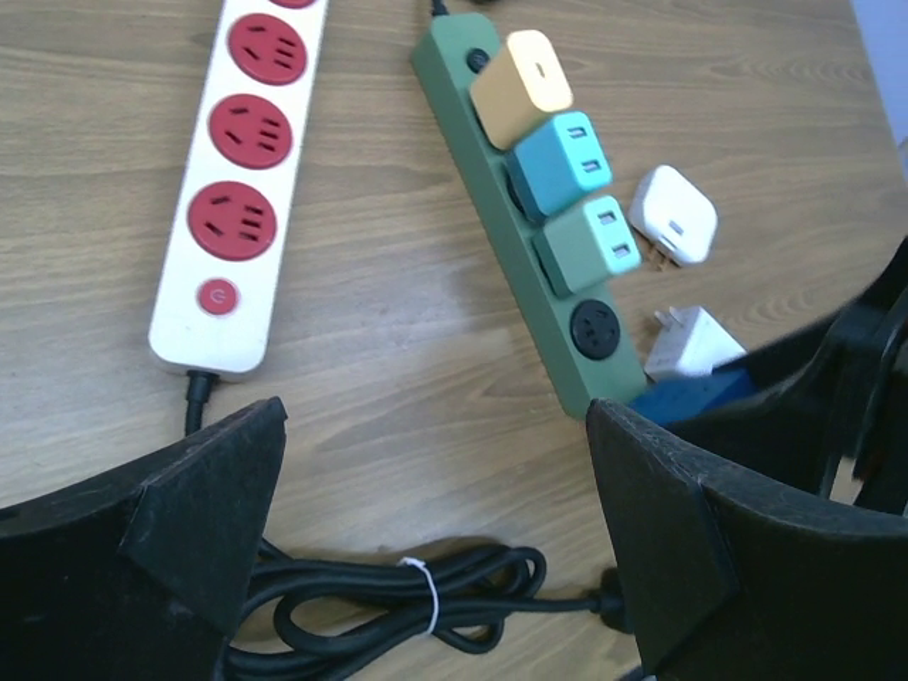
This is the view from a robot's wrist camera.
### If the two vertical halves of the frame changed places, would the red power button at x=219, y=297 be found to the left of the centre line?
no

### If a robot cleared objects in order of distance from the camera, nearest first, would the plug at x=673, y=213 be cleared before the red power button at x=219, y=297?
no

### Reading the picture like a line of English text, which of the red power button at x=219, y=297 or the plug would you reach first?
the red power button

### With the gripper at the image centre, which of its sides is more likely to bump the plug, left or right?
right

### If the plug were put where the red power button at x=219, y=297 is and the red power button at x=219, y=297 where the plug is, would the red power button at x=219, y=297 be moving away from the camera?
yes

